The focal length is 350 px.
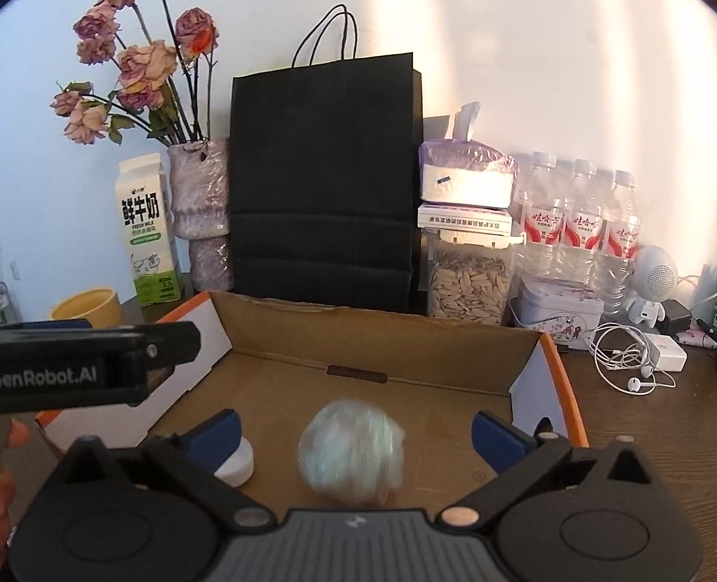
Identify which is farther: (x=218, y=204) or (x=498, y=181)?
(x=218, y=204)

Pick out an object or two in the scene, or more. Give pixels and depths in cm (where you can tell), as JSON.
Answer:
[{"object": "dark wooden table", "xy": [665, 414]}, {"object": "small white speaker", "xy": [654, 281], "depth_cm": 38.1}, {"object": "white bottle cap", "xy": [236, 465]}, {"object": "crumpled iridescent plastic bag", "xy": [351, 454], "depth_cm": 19.1}, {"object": "tissue pack", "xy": [468, 174], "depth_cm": 35.2}, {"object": "tin", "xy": [558, 314], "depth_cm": 37.4}]

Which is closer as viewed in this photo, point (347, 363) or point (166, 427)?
point (166, 427)

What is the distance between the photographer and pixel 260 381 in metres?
0.33

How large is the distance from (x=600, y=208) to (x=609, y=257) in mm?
71

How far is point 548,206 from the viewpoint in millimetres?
426

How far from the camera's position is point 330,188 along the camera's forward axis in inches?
16.72

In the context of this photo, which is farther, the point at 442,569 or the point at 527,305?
the point at 527,305

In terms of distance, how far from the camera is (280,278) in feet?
1.60

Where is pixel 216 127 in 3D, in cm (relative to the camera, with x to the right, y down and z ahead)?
(-23.8, -28.4, 52.6)

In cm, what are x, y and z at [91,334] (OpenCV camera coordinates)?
(-8.9, 1.2, 9.3)

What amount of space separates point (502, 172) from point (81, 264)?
105.5 centimetres

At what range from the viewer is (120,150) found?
0.62 meters

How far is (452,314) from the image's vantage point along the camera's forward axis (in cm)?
43.3

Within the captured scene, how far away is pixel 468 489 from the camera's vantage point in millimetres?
212

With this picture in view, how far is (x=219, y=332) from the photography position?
1.182ft

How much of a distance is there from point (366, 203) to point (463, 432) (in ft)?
0.91

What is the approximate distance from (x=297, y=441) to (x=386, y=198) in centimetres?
28.1
